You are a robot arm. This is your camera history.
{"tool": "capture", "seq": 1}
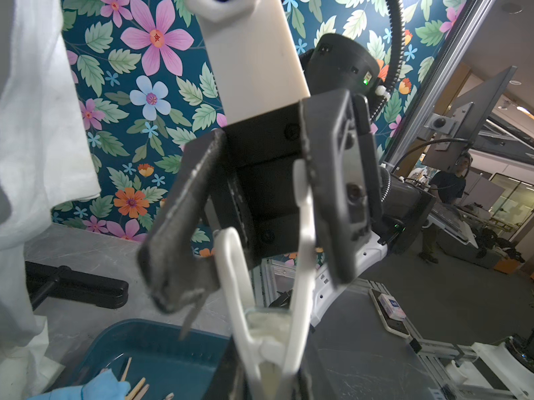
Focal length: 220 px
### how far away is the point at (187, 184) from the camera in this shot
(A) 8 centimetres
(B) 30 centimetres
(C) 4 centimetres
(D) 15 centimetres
(A) 8 centimetres

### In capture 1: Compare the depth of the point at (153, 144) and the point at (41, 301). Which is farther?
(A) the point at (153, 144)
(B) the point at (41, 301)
(A) the point at (153, 144)

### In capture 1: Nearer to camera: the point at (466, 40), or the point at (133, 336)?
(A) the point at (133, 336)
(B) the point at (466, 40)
(A) the point at (133, 336)

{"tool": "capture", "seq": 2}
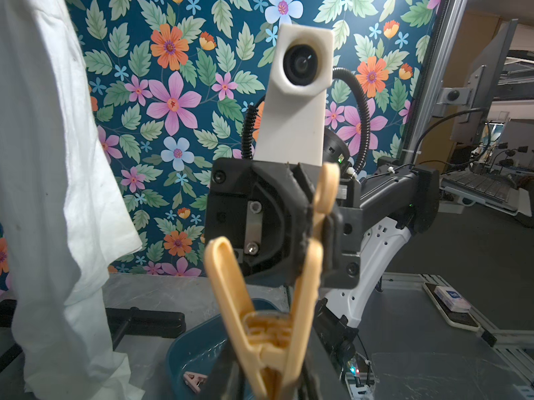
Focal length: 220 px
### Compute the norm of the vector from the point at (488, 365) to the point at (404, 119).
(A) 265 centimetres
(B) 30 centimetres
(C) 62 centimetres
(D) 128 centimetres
(C) 62 centimetres

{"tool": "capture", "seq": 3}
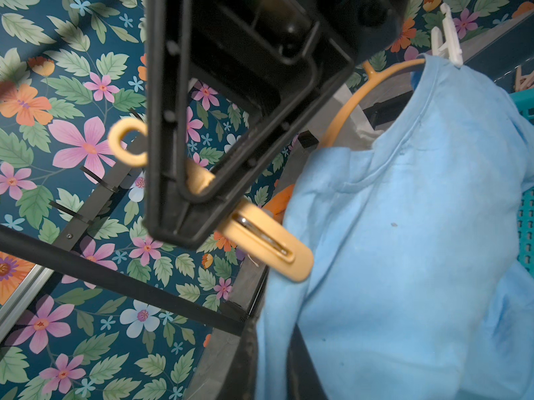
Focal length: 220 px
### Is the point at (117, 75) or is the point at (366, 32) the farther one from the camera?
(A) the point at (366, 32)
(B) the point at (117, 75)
(B) the point at (117, 75)

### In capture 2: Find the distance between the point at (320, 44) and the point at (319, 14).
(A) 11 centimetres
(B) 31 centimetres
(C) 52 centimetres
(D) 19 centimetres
(C) 52 centimetres

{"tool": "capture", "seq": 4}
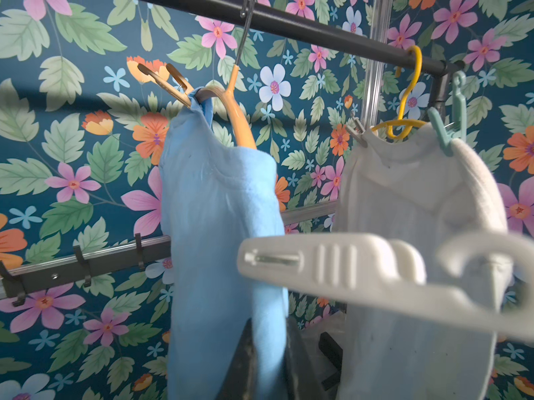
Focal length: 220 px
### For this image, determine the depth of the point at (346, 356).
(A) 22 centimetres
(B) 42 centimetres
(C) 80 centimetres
(B) 42 centimetres

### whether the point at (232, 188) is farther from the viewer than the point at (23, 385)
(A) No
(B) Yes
(A) No

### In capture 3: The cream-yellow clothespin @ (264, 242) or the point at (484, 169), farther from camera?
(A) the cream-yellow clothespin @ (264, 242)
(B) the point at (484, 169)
(B) the point at (484, 169)

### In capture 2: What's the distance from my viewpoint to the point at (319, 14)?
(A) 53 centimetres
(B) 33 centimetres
(A) 53 centimetres

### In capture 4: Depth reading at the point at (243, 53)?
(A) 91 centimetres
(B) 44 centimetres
(B) 44 centimetres

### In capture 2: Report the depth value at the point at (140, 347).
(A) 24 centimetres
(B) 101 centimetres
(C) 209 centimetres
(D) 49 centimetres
(D) 49 centimetres

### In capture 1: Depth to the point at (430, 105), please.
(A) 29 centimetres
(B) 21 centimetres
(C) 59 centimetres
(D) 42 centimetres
(C) 59 centimetres

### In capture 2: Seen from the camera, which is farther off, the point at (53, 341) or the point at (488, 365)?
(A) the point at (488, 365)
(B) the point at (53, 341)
(A) the point at (488, 365)

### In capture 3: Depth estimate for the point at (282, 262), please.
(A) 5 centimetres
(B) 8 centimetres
(B) 8 centimetres

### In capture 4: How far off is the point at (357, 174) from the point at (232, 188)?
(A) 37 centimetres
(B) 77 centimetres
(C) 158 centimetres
(A) 37 centimetres

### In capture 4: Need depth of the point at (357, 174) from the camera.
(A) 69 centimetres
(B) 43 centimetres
(B) 43 centimetres

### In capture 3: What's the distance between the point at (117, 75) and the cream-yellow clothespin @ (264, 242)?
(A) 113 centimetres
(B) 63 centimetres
(B) 63 centimetres

